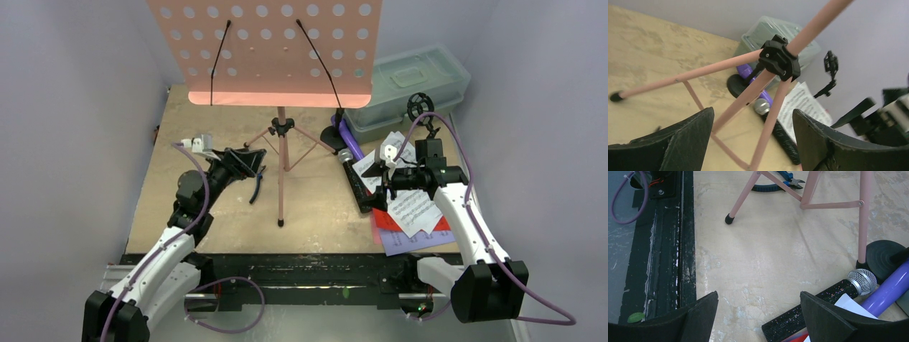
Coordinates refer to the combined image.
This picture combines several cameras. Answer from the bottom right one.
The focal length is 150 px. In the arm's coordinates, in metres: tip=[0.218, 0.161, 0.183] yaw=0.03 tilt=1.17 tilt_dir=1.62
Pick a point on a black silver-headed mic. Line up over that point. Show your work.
Black silver-headed mic: at (835, 292)
Where the gripper would land: (761, 314)
Offset right in the picture ≈ 0.135 m
Offset up in the picture ≈ 0.033 m
Picture right, in the arm's axes = (cos(yaw), sin(yaw)) = (cos(0.03), sin(0.03)) = (1.000, 0.030)
Picture up, in the arm's axes = (-sin(yaw), cos(yaw)) = (-0.030, 1.000)
Move = offset right × picture right + offset up × picture up = 0.135 × (1.000, 0.030) + 0.033 × (-0.030, 1.000) = (0.134, 0.037) m
New position = tip + move = (0.218, 0.161) + (0.134, 0.037) = (0.352, 0.198) m
Length of the move = √(0.134² + 0.037²) = 0.139 m
Lined up to begin with (within 0.02 m)? 0.139 ≥ 0.02, so no
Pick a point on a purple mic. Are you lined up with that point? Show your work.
Purple mic: at (888, 292)
Where the gripper would land: (761, 314)
Offset right in the picture ≈ 0.227 m
Offset up in the picture ≈ 0.030 m
Picture right, in the arm's axes = (cos(yaw), sin(yaw)) = (cos(0.03), sin(0.03)) = (1.000, 0.030)
Picture up, in the arm's axes = (-sin(yaw), cos(yaw)) = (-0.030, 1.000)
Move = offset right × picture right + offset up × picture up = 0.227 × (1.000, 0.030) + 0.030 × (-0.030, 1.000) = (0.226, 0.037) m
New position = tip + move = (0.218, 0.161) + (0.226, 0.037) = (0.444, 0.198) m
Length of the move = √(0.226² + 0.037²) = 0.229 m
Lined up (within 0.02 m)? 0.229 ≥ 0.02, so no
